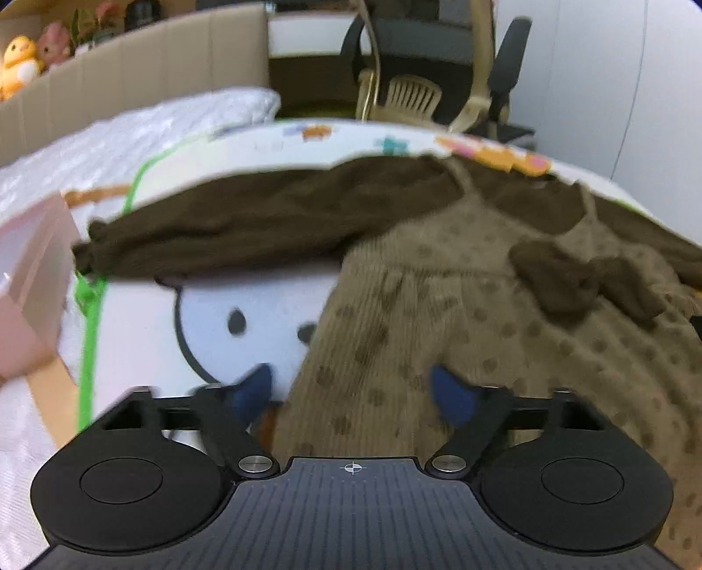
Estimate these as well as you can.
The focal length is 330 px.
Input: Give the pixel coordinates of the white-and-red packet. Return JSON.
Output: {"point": null}
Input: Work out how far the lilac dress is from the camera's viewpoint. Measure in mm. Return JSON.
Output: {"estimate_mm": null}
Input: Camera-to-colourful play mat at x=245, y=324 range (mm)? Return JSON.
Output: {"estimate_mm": 176}
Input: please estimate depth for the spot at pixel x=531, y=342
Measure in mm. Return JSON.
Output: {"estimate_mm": 158}
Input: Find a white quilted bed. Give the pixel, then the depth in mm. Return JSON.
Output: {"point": [109, 140], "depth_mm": 532}
